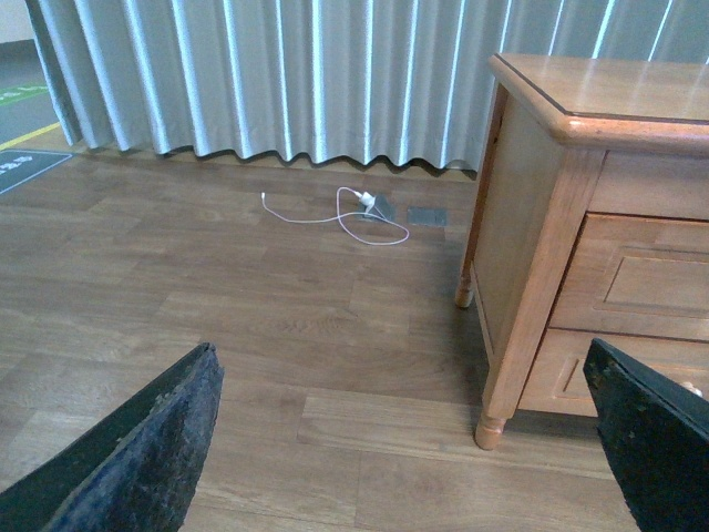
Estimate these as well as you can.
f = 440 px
**I want to know how far the spot at pixel (x=555, y=296) is from the camera. (Unit: meters)**
0.510 metres

**What's the depth to the spot at pixel (x=543, y=507)? (Unit: meters)**
0.620 metres

**Check if the spot at pixel (x=675, y=143) is closer to camera than the nightstand at (x=533, y=243).**
yes

**Is the separation between the spot at pixel (x=571, y=296) and the camera under 0.4 metres?**
no

**From the camera, how far is the spot at pixel (x=276, y=85)? (Unit: meters)**
1.482 metres

**In this image, is the spot at pixel (x=499, y=133) over 2 metres away from the camera?**
no

**the depth at the spot at pixel (x=470, y=406)? (Unit: meters)**
0.770 metres

